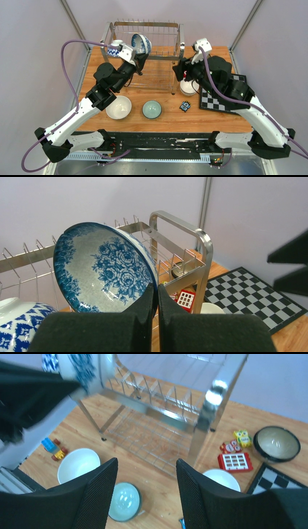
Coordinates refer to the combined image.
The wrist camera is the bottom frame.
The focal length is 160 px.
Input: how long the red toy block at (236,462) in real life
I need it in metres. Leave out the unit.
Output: 0.103
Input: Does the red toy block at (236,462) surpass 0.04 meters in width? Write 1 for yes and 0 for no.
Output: 1
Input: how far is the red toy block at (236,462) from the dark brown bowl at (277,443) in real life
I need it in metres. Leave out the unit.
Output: 0.152
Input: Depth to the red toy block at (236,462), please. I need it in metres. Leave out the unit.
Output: 0.532
